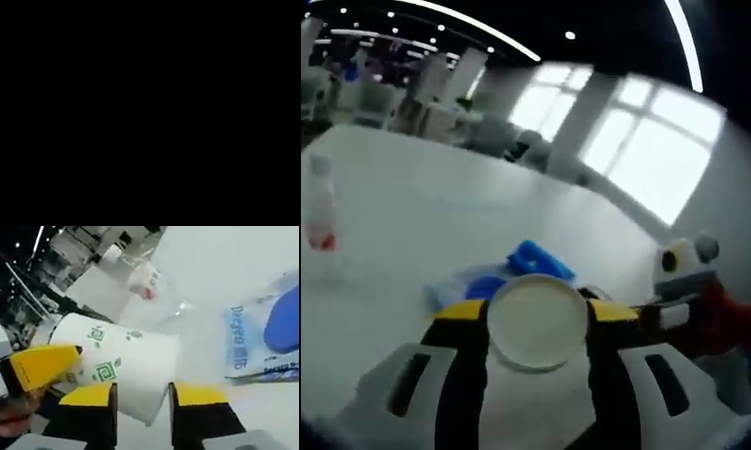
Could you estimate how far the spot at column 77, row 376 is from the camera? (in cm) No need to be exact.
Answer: 14 cm
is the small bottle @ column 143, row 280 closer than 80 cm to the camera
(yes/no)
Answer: yes
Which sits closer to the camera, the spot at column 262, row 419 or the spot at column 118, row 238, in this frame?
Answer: the spot at column 262, row 419
